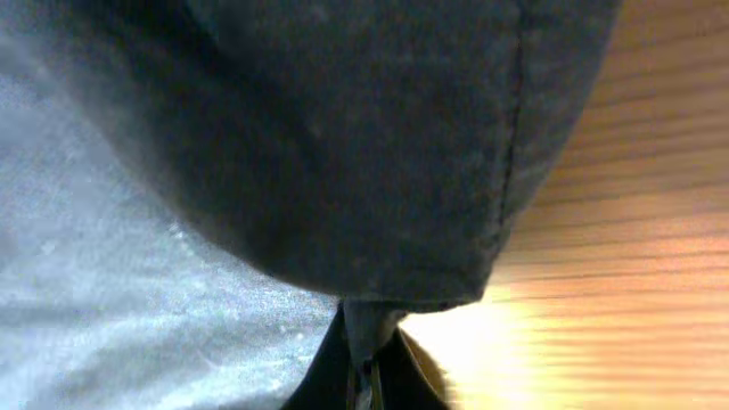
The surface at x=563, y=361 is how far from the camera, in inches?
approx. 3.7 inches
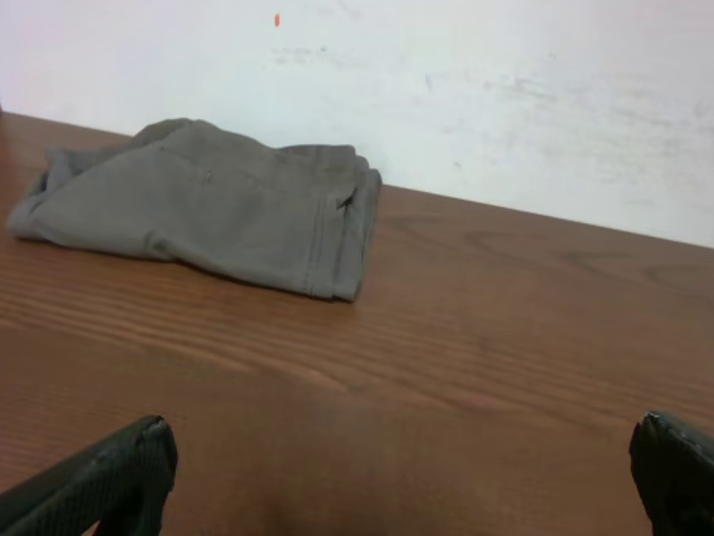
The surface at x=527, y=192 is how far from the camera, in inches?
approx. 22.3 inches
